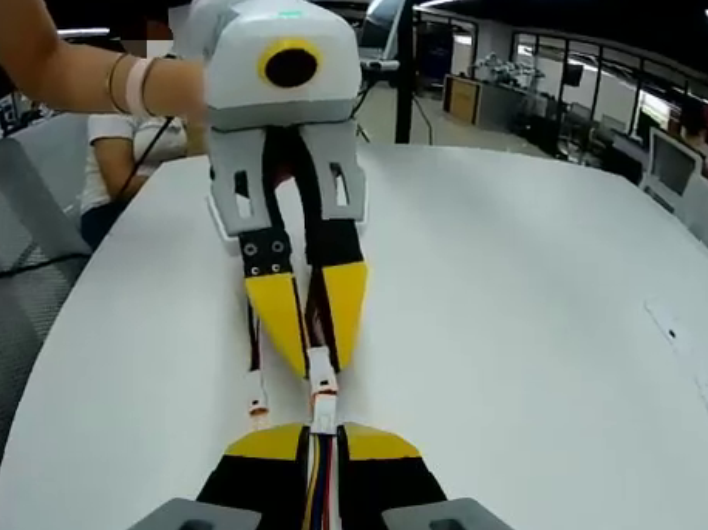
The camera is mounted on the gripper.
Can you see whether the spare connector at [257, 408] or pixel [436, 169] is farther from the camera?
pixel [436, 169]
Say which is nearer to the lens: pixel [102, 368] or pixel [232, 118].
pixel [232, 118]
what is distance of pixel [402, 360] to the camera
Use cm.
19.3 cm
If you measured straight from the spare connector at [257, 408] to pixel [374, 414] with a ruler, what would you get (cm)?
6.3 cm
I'd like the distance from the camera to pixel [374, 414]. Use cm.
16.3 cm
Can you tell if pixel [473, 133] is more than 270 cm away from the camera?
yes
Estimate how far from the lens pixel [339, 359] is. Use cm.
13.8 cm
Compute the norm of the vector from pixel [402, 360] to pixel [473, 133]. Use cm.
430.2 cm
